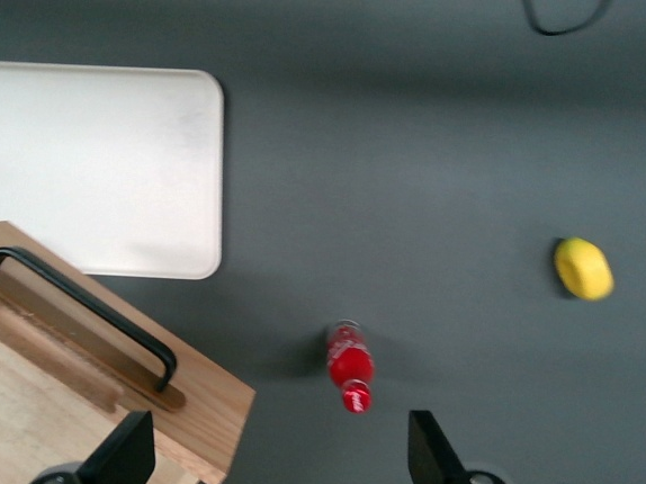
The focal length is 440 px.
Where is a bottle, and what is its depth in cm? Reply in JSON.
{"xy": [350, 367], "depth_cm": 48.0}
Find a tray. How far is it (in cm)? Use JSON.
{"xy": [86, 158], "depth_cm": 57.4}
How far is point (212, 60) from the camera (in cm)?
54.9
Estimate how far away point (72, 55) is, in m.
0.55
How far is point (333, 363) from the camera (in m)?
0.50
